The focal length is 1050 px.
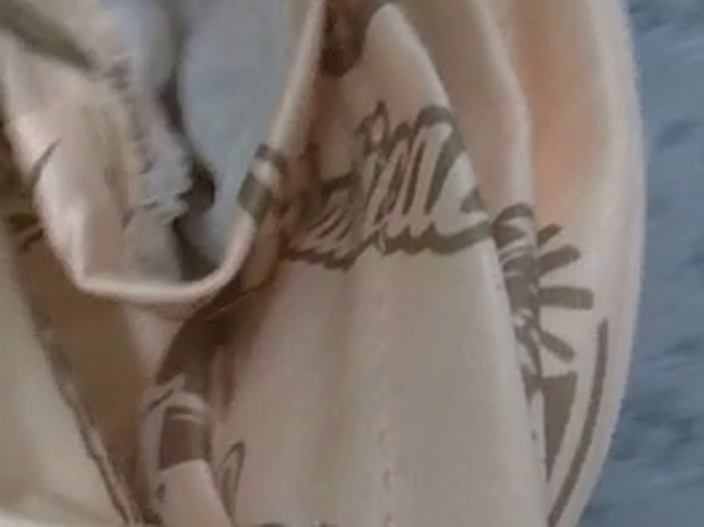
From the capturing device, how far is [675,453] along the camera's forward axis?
43.1 cm

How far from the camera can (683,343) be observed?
0.435 m

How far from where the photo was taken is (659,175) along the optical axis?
45.1 centimetres

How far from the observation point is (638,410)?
1.466ft

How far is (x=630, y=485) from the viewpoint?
1.460 ft

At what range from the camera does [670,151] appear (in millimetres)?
450
